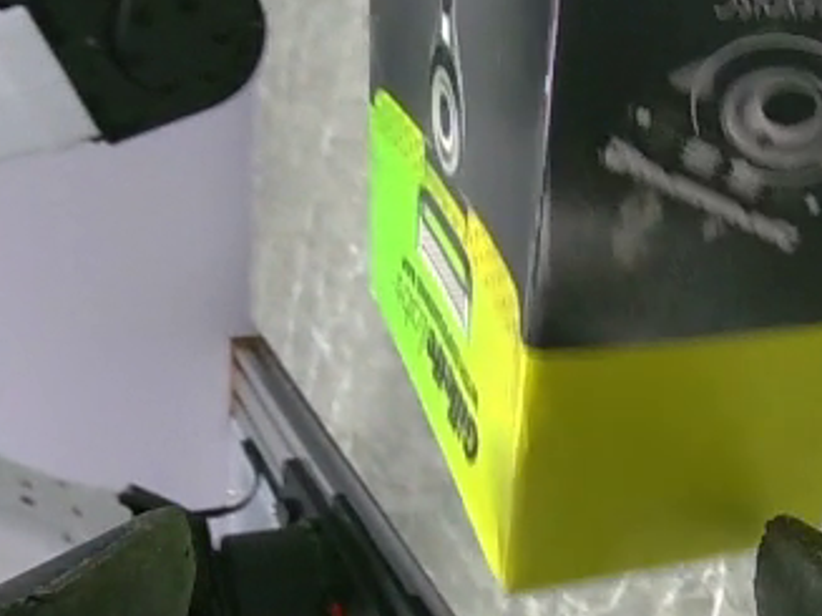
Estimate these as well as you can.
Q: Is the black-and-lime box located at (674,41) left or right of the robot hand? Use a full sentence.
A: With the gripper as reference, the black-and-lime box sits to the right.
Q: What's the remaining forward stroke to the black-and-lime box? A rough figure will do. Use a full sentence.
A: For the fingertips to be even with the black-and-lime box, the arm must advance 18 mm.
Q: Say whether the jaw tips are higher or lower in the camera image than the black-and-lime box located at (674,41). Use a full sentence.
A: The jaw tips are lower in the camera image.
